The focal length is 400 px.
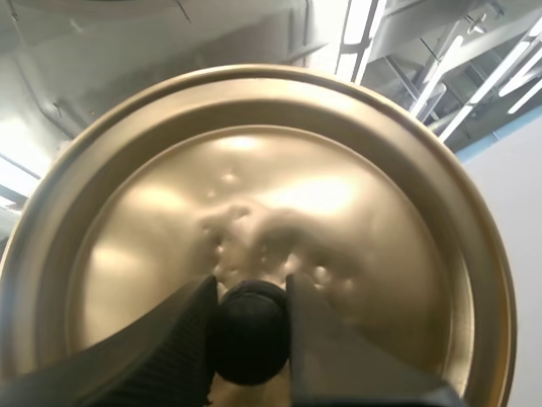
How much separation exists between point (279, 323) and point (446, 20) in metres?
3.48

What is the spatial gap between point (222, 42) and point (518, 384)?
2.29 meters

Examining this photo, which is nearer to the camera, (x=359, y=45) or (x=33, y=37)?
(x=33, y=37)

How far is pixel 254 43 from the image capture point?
7.874 feet

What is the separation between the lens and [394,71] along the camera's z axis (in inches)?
178.39

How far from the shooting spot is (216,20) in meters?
2.18

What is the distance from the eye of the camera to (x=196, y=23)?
2.15 metres

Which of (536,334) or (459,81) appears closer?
(536,334)

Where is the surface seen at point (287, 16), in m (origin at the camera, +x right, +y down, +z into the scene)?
(0.102, -1.140, 2.364)

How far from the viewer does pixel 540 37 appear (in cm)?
362.4

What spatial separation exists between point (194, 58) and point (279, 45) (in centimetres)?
55.7

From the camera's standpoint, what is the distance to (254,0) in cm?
219.4

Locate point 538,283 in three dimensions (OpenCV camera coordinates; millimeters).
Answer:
(306, 93, 430)

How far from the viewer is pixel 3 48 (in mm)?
1879

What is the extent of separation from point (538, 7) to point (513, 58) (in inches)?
29.23

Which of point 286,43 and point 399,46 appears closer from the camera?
point 286,43

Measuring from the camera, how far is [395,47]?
302.1 cm
